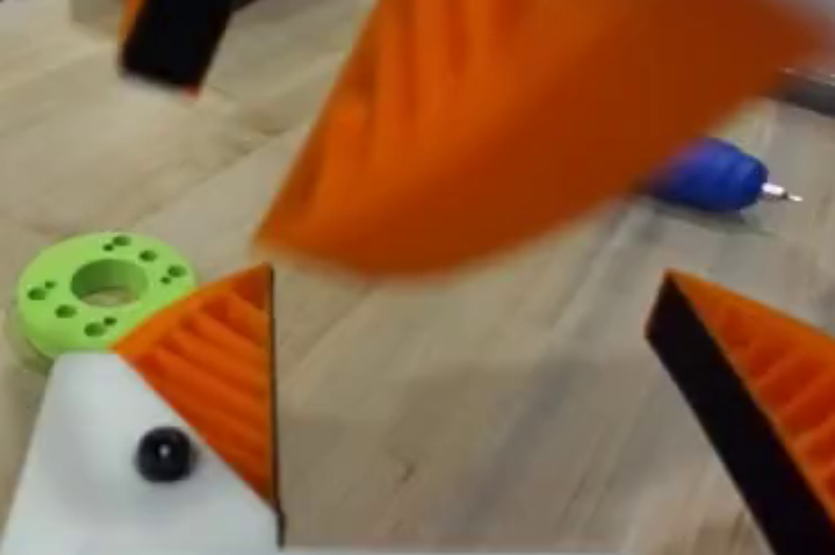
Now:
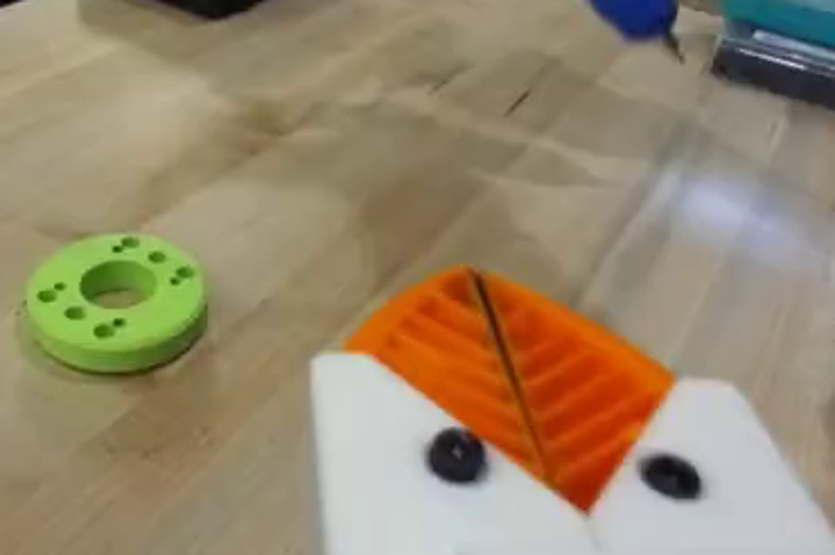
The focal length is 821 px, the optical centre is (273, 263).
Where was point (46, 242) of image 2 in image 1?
[36, 240]
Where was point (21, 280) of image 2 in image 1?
[11, 279]
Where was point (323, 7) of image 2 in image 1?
[316, 7]
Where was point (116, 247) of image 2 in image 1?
[107, 245]
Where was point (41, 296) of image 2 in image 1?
[32, 294]
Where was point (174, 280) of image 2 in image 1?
[166, 279]
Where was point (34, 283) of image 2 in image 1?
[25, 281]
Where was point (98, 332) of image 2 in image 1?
[88, 331]
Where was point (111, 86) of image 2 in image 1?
[102, 84]
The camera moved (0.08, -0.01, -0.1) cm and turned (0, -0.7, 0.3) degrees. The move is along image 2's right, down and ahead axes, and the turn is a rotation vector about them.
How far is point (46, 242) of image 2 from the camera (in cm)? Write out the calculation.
Match in image 1: (36, 240)
Lens distortion: small
With the camera's turn undone = (36, 240) rotated by (0, 0.7, -0.3) degrees = (47, 241)
Shift in x = 47 − 46 = 1 px, too small to triangulate
Depth by eye ≈ 46.3 cm
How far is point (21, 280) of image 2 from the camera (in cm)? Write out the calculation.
Match in image 1: (11, 279)
Lens distortion: small
With the camera's turn undone = (11, 279) rotated by (0, 0.7, -0.3) degrees = (22, 280)
Shift in x = 22 − 21 = 1 px, too small to triangulate
Depth by eye ≈ 43.7 cm
